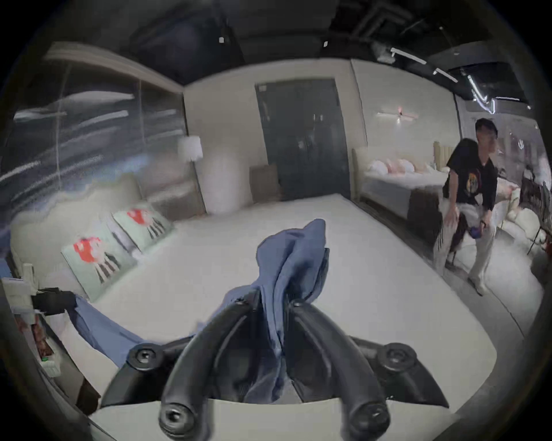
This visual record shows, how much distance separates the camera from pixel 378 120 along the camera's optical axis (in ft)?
7.61

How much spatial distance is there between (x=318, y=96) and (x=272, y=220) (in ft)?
8.59

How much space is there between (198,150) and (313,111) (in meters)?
1.99

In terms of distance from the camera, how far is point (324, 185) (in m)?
2.87

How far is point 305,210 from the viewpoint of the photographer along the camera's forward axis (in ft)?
3.66

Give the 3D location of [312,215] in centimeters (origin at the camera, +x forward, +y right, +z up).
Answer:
(101.0, 22.8, 3.9)

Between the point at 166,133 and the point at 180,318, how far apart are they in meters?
2.60

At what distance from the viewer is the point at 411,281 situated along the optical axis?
364 millimetres

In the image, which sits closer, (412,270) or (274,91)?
(412,270)

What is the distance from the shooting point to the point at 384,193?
188.5cm

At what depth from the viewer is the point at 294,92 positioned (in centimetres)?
224.3

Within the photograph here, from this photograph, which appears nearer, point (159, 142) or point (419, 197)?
point (419, 197)

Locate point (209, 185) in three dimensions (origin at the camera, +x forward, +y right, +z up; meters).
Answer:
(2.857, -1.249, 0.683)

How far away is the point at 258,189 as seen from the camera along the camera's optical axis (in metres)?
2.01

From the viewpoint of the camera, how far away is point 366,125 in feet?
7.81

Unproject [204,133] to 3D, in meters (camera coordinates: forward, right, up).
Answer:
(2.515, -1.297, 1.589)

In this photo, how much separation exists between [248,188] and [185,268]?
2374 millimetres

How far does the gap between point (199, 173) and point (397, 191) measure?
10.408 feet

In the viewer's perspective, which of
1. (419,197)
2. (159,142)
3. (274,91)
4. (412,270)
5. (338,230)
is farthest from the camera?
(274,91)

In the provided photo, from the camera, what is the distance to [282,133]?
8.340 feet

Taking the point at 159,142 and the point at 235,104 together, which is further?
the point at 235,104

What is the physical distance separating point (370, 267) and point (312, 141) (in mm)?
2624

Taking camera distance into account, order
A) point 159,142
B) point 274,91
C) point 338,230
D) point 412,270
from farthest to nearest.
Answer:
point 274,91 → point 159,142 → point 338,230 → point 412,270
